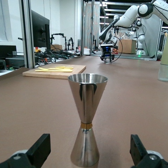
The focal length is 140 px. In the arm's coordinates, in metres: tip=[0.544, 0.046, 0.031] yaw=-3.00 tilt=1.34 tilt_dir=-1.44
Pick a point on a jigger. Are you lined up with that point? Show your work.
Jigger: at (86, 117)
Going straight down, the gripper lands at: (91, 136)
Gap right in the image ≈ -0.006 m
Gap up in the image ≈ 0.008 m
Image right, in the arm's axes = (cos(yaw), sin(yaw)) = (cos(-3.00), sin(-3.00)) = (-0.990, -0.141)
Image up, in the arm's axes = (-sin(yaw), cos(yaw)) = (0.141, -0.990)
Move = gap right · image right + gap up · image up = -0.006 · (-0.990, -0.141) + 0.008 · (0.141, -0.990) = (0.007, -0.007) m
Goal = tip + move = (0.544, 0.046) + (0.007, -0.007) = (0.551, 0.039) m
Length of the move = √(0.007² + (-0.007)²) = 0.010 m
Lined up (within 0.02 m)? 0.010 < 0.02, so yes
